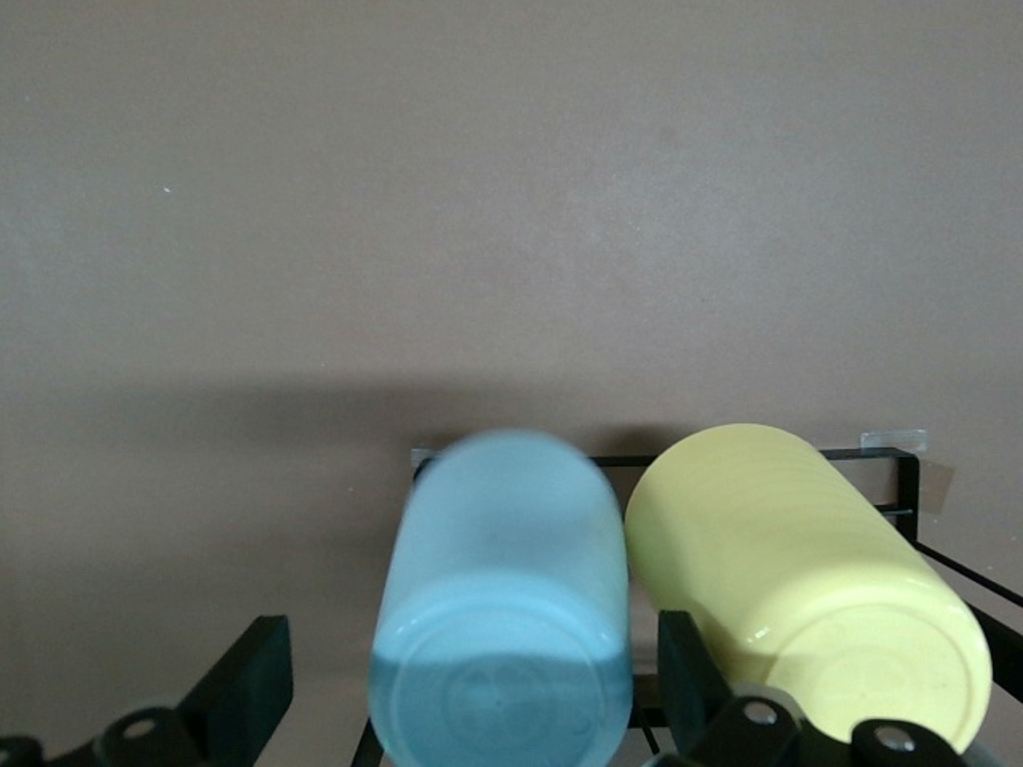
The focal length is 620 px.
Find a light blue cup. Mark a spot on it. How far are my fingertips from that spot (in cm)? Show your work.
Where the fingertips would meet: at (477, 624), depth ≈ 16.4 cm
Light blue cup: at (502, 662), depth ≈ 13.3 cm
Forward = object depth - fingertip depth = 13.3 - 16.4 = -3.1 cm
Right of the fingertips ≈ 0.7 cm
Down from the fingertips ≈ -0.4 cm
Straight-line distance = sqrt(forward^2 + right^2 + down^2) = sqrt((-3.1)^2 + 0.7^2 + (-0.4)^2) = 3.2 cm
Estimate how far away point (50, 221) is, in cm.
27.1
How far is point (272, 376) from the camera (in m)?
0.282
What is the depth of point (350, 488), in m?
0.289
